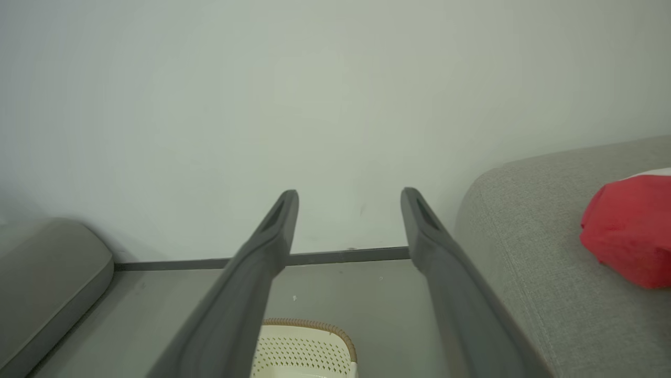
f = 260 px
depth of the surface at (96, 117) (centimetres):
61
distance the surface at (96, 117) to the surface at (493, 110) (centimetres):
87
the surface at (103, 199) depth value (centimetres):
79
